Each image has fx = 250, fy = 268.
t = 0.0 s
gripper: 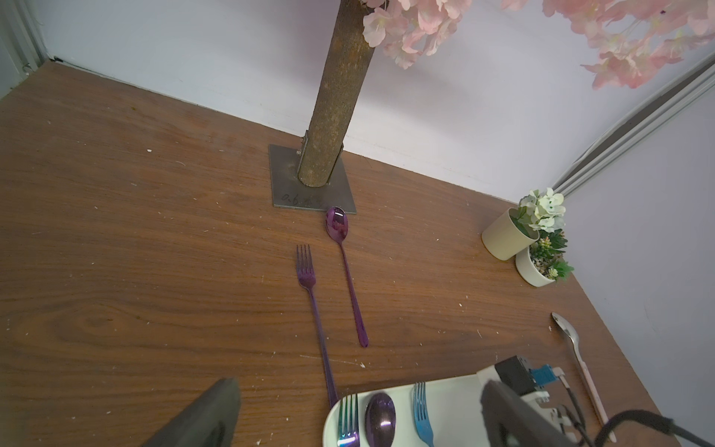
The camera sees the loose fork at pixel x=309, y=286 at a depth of 35.8 cm.
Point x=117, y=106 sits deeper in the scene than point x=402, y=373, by 7.7 cm.
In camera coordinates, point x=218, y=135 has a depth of 47.2 cm.
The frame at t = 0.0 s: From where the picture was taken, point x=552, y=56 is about 52.7 cm away.
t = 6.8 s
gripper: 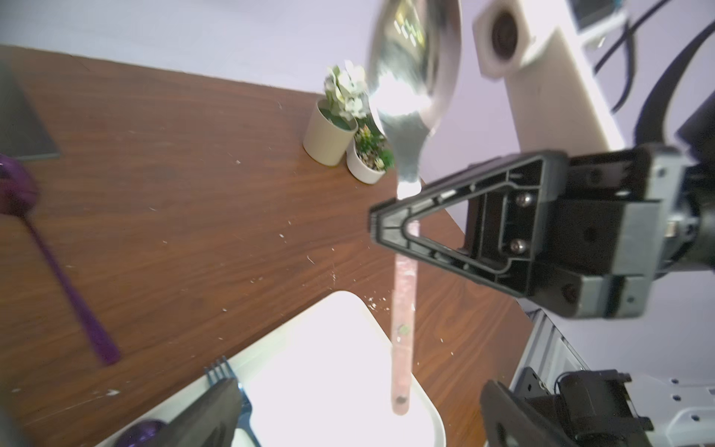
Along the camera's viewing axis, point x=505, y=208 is 12.8 cm out.
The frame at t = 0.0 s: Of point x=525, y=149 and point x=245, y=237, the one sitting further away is point x=525, y=149.
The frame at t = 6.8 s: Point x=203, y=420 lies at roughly 7.3 cm from the camera.
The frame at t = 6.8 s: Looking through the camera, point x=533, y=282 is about 12.9 cm away.
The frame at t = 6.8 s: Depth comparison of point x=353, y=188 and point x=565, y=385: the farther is point x=353, y=188.
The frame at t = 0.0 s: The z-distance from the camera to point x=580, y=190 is 77.2 cm.
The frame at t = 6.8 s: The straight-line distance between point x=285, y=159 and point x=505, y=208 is 43.0 cm.
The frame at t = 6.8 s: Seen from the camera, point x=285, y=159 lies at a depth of 47.8 cm.
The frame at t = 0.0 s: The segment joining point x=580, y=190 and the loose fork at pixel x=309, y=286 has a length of 88.5 cm.
